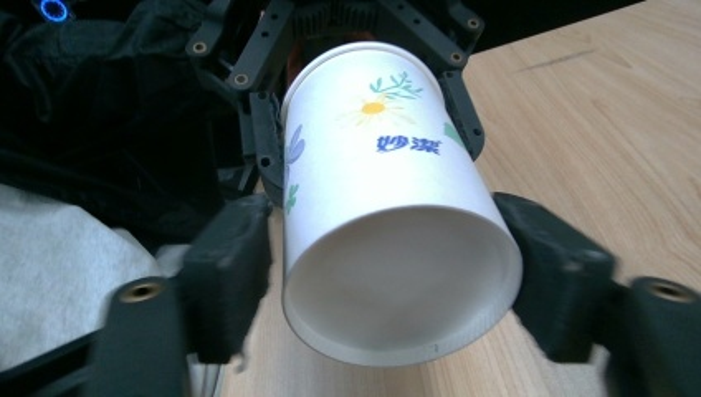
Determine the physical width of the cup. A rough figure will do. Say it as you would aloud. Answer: forty-five millimetres
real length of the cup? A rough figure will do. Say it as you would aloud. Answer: eighty-six millimetres
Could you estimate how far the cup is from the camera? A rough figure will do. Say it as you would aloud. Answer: seventy-two millimetres
